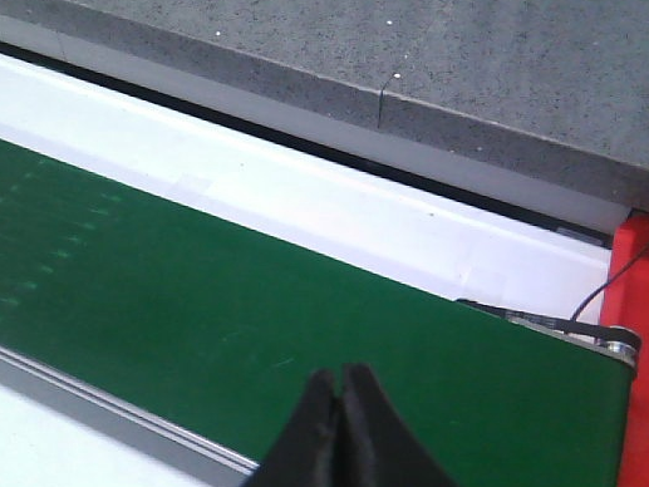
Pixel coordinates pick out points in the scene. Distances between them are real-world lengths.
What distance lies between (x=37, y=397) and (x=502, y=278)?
0.358 m

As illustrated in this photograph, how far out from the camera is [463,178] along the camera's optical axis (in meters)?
0.552

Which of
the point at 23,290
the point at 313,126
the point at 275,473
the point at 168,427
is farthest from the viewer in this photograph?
the point at 313,126

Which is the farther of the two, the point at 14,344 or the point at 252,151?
the point at 252,151

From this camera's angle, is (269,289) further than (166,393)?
Yes

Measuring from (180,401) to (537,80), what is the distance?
0.388 m

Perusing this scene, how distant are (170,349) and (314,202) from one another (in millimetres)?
226

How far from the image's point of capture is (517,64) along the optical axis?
54.2 cm

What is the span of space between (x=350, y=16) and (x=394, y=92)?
0.126 metres

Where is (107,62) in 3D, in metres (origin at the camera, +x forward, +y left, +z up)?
(0.651, 0.225, 0.188)

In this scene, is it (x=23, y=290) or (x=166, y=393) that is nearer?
(x=166, y=393)

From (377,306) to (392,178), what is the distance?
8.51 inches

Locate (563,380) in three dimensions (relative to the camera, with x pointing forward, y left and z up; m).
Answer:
(0.362, -0.140, -0.081)

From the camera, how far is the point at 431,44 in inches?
22.08

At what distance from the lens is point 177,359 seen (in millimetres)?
369

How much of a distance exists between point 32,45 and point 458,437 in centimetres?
61.7

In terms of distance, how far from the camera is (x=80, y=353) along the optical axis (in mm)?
372

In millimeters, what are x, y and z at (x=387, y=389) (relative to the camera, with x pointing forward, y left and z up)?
(358, -36, -85)

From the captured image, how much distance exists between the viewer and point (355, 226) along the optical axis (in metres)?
0.539

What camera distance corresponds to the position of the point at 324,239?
1.734 feet

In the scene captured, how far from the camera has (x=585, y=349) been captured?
14.80 inches

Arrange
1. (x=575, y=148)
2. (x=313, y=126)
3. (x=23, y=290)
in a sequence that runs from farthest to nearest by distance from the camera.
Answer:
(x=313, y=126) > (x=575, y=148) > (x=23, y=290)

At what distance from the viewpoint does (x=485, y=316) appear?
0.392 meters
